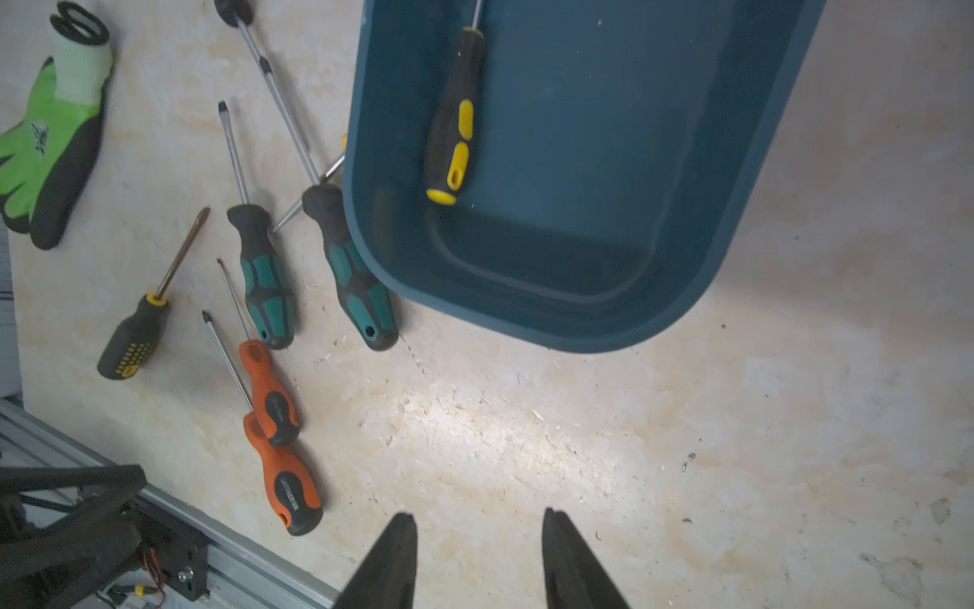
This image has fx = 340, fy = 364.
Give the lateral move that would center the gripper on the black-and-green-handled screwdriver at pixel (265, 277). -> 15.7 cm to the left
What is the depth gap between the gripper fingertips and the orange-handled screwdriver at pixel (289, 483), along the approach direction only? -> about 11.8 cm
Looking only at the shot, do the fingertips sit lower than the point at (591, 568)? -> no
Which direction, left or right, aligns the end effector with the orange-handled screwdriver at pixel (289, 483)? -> left
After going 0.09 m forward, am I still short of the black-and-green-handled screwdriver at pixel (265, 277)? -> yes
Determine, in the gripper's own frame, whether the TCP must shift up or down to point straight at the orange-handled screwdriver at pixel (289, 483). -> down
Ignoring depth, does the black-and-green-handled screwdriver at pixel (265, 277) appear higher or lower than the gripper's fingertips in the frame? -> higher
